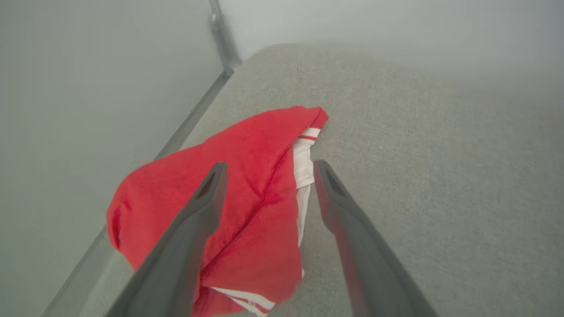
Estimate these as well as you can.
Measure the garment at column 251, row 185 to pixel column 269, row 163, straight line. No need to be exact.

Around 25 millimeters

Need depth of the garment at column 251, row 185 from the camera. No need to be exact.

Around 189 millimeters

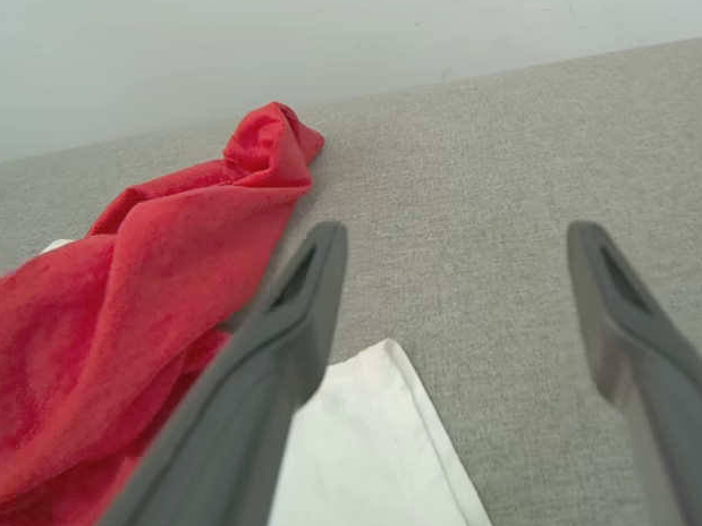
Measure the garment at column 100, row 325 to pixel column 110, row 407, straight line. No need to be exact.

Around 31 millimeters

Need depth of pixel column 509, row 56 from the camera. No need to be exact.

Around 580 millimeters

